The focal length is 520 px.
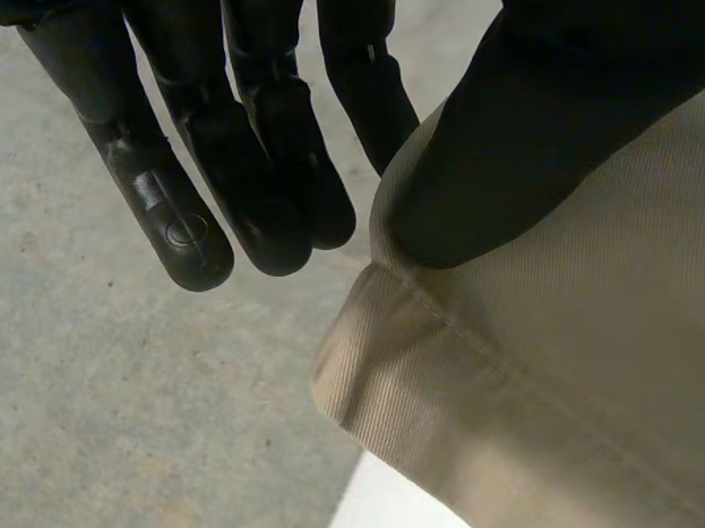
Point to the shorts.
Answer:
[598, 382]

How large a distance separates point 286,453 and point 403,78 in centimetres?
44.5

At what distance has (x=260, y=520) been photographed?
518 mm

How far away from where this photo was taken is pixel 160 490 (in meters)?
0.49

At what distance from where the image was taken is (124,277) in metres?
0.51

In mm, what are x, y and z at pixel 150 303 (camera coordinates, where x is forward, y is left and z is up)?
(510, 202, -40)

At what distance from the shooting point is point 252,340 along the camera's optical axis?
535mm

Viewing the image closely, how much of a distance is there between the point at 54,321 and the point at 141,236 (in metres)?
0.12

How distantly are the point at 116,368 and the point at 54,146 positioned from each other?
22.6 cm

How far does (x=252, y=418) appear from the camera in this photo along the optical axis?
1.728 ft

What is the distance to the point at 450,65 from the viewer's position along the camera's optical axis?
63.7 cm

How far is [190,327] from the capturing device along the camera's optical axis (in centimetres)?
51.9

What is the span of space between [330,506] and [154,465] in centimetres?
18.6

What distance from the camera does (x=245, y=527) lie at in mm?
513

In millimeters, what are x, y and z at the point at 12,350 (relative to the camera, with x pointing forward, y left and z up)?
(470, 320, -82)
